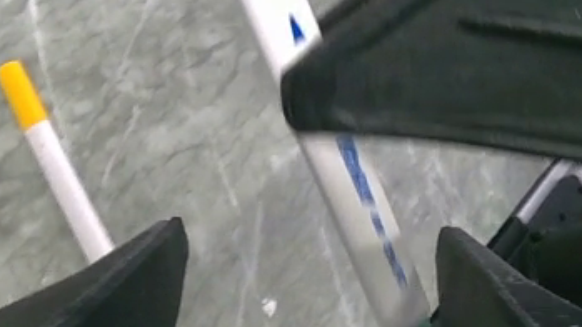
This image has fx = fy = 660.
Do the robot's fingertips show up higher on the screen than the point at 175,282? yes
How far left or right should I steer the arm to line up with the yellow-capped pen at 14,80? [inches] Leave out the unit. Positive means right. -5
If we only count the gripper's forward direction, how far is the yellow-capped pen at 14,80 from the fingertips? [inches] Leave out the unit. 5
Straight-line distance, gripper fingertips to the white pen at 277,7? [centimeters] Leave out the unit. 6
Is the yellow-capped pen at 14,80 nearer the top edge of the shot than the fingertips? yes
